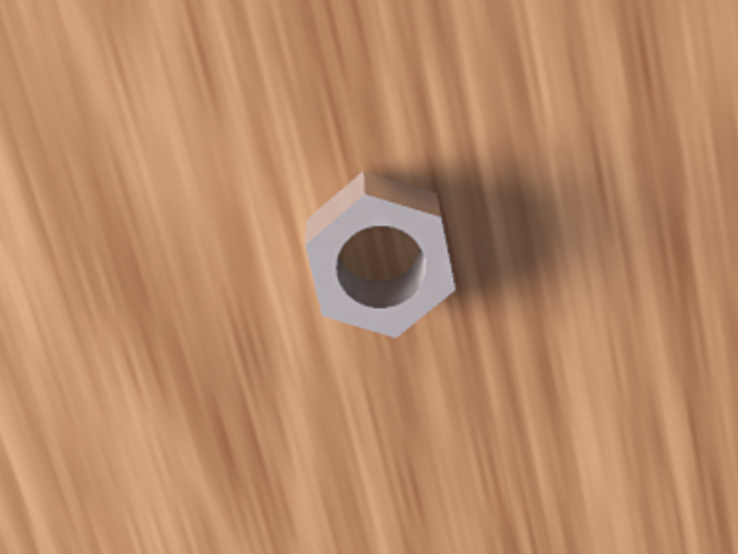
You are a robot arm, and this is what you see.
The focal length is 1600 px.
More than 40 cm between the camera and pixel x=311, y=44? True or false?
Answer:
false
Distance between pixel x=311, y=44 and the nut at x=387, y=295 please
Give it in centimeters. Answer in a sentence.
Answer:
distance from pixel x=311, y=44 to the nut at x=387, y=295 is roughly 3.7 cm
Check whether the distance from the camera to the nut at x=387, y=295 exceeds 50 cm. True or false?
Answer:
false
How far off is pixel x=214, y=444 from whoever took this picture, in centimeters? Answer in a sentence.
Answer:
Seen from the camera, pixel x=214, y=444 lies at a depth of 24.7 cm.
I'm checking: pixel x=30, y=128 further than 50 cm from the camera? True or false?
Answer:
false
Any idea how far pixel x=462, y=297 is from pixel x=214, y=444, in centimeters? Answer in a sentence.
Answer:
Measured in 3D, the distance from pixel x=462, y=297 to pixel x=214, y=444 is 4.5 cm.
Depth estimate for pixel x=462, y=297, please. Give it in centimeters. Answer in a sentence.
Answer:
From the look of it, pixel x=462, y=297 is 23.8 cm from the camera.
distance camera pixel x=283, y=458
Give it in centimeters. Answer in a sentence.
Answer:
Seen from the camera, pixel x=283, y=458 lies at a depth of 24.8 cm.
